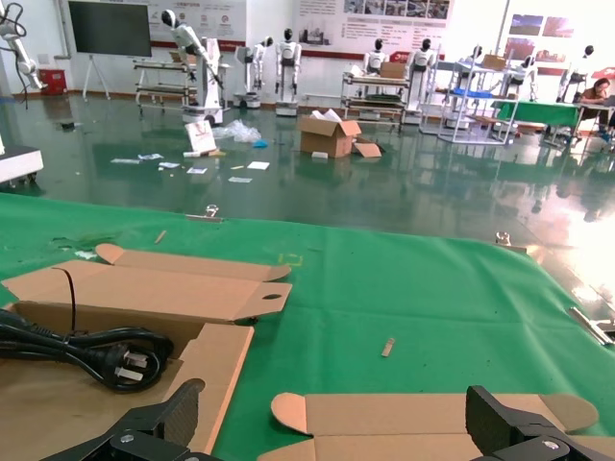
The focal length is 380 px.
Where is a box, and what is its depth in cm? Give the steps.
Pixel: (328, 136)
Opposite edges: (302, 135), (352, 139)
Span in pixels = √((352 − 302)² + (139 − 135)²) = 50 px
Real span ≈ 55.8 cm
Distance from the camera = focal length × real span ÷ span in pixels = 380 × 55.8 ÷ 50 = 424.1 cm
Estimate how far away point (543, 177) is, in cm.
393.7
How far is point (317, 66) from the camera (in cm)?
559.8
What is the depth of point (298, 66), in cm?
545.5
